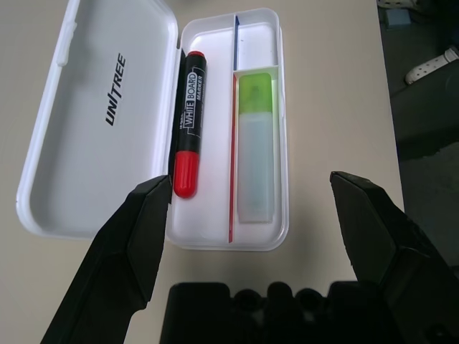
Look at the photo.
Q1. Which one is less deep in the scene, the marker located at (x=188, y=146) or the lid located at (x=101, y=142)?
A1. That's the lid.

Q2. How wide does the hand have to open to take the marker located at (x=188, y=146)?
A2. 16 mm

Q3. Determine the distance from the marker located at (x=188, y=146) to the lid located at (x=101, y=142).
A3. Somewhere around 60 mm.

